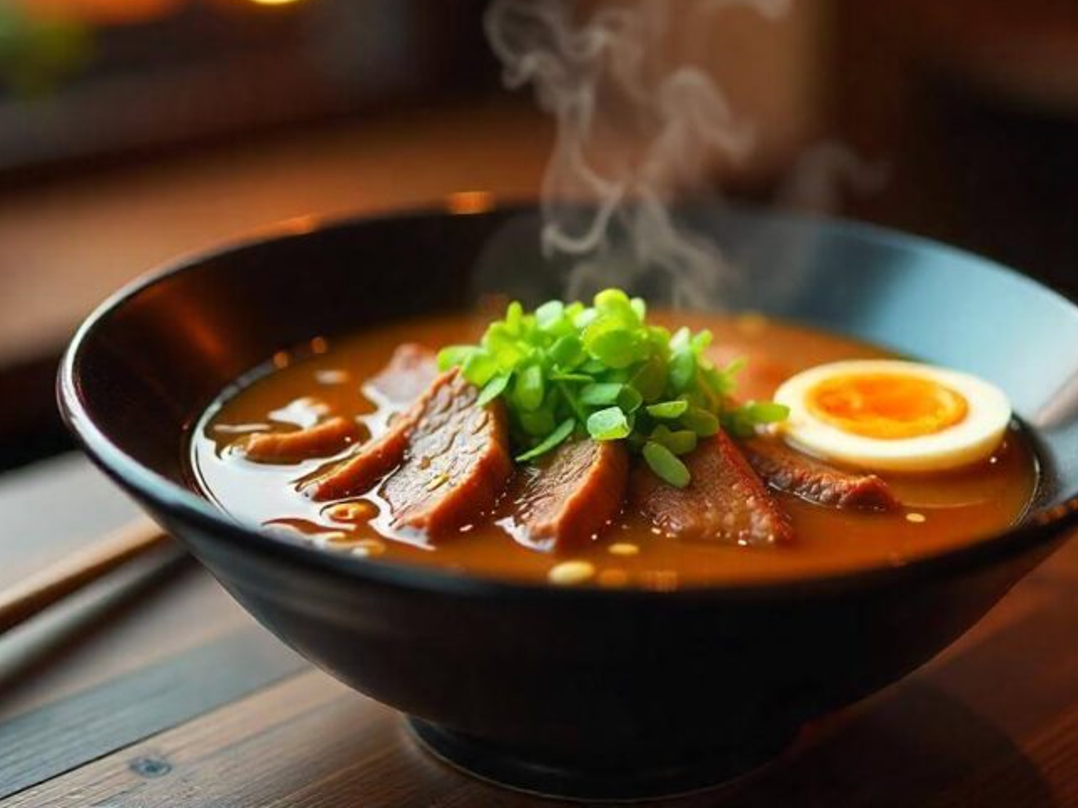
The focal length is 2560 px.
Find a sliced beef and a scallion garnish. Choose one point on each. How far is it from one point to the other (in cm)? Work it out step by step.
Sliced beef: at (449, 460), depth ≈ 50.5 cm
Scallion garnish: at (605, 382), depth ≈ 50.1 cm
Offset in the image plane ≈ 3.4 cm
Depth offset = 50.5 − 50.1 = 0.4 cm
Straight-line distance = √(offset in the image plane² + depth offset²) = √(3.4² + 0.4²) = 3.4 cm
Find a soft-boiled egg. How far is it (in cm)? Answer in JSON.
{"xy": [893, 414], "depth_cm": 55.4}
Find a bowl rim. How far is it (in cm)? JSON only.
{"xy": [518, 589], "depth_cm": 40.1}
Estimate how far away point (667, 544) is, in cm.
49.0
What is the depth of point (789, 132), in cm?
106.4
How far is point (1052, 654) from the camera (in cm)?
52.4
